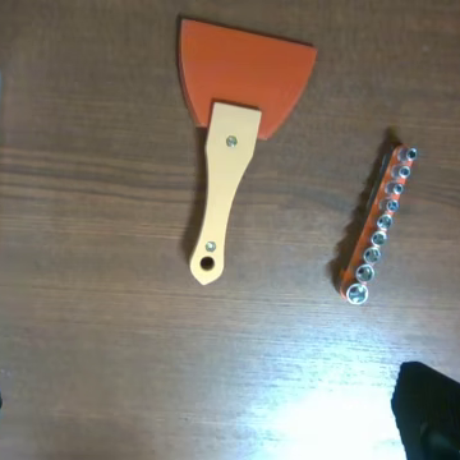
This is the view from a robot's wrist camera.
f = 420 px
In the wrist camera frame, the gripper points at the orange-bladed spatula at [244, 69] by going up.
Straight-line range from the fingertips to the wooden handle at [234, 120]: 226 mm.
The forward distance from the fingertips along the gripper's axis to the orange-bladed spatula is 241 mm.
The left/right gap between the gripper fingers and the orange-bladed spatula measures 36 mm right.
